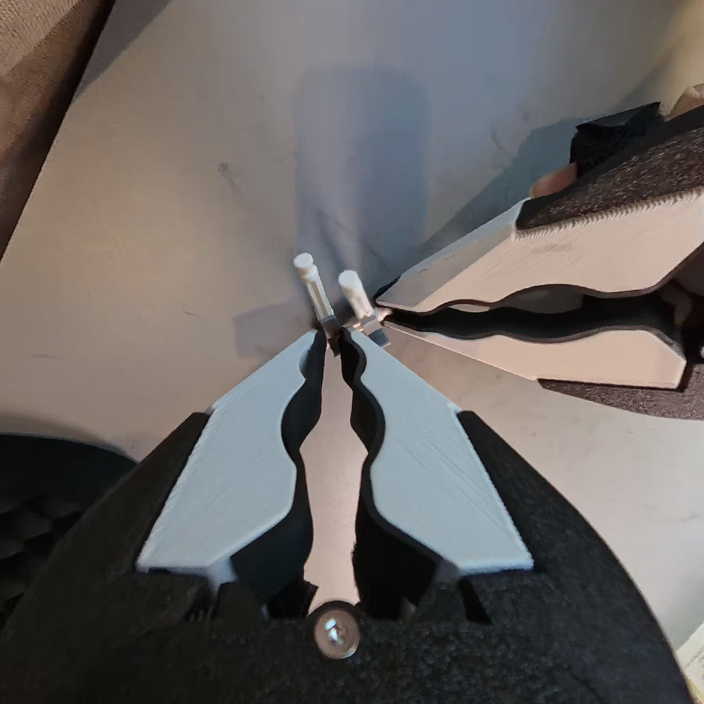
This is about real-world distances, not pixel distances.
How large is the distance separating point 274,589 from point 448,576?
3.3 centimetres

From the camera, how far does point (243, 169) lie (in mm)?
149

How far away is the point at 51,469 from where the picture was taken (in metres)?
0.153

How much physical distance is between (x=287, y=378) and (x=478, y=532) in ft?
0.200

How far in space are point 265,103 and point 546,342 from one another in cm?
12.7

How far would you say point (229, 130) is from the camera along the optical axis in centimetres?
14.4

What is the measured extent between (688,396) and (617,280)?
0.049 meters

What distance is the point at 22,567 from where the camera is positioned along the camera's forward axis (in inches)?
6.20

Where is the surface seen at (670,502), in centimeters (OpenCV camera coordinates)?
(20.7, 10.0, 26.6)

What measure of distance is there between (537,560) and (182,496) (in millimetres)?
63

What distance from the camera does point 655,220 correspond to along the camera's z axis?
10.3 cm

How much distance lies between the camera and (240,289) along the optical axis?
0.162 meters

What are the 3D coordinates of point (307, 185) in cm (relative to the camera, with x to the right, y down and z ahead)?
(-1.8, -6.3, 15.6)

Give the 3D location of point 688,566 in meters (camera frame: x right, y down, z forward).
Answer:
(0.246, 0.158, 0.295)

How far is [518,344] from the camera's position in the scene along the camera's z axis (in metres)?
0.143

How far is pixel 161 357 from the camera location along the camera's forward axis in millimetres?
163

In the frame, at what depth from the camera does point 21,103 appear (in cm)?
12.8
